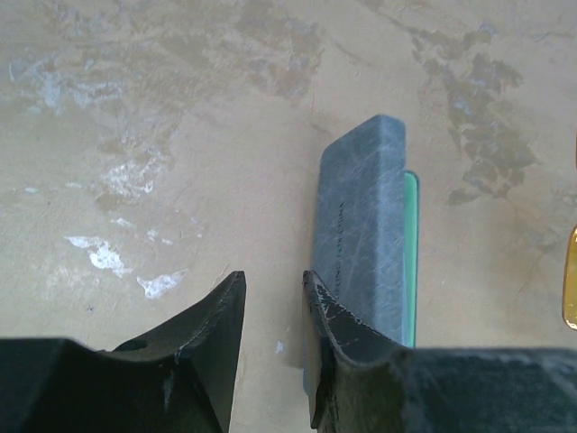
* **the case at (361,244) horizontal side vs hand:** right
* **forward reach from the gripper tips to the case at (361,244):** 3.3 cm
